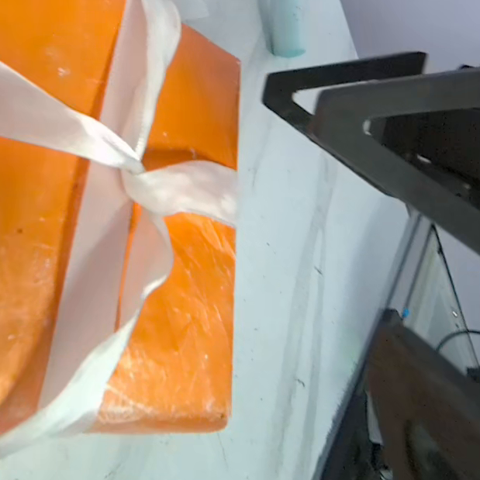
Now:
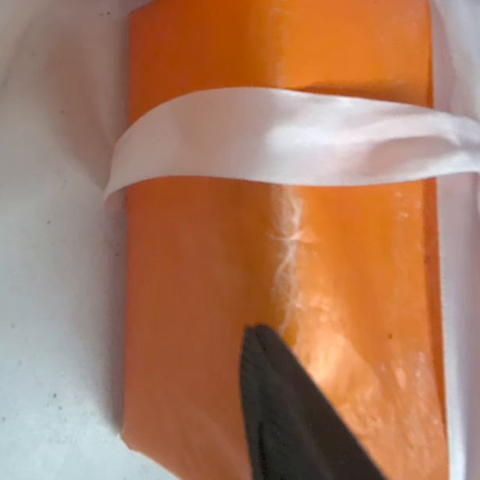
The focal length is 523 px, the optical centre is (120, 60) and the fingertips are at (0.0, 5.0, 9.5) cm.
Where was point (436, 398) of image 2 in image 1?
[51, 301]
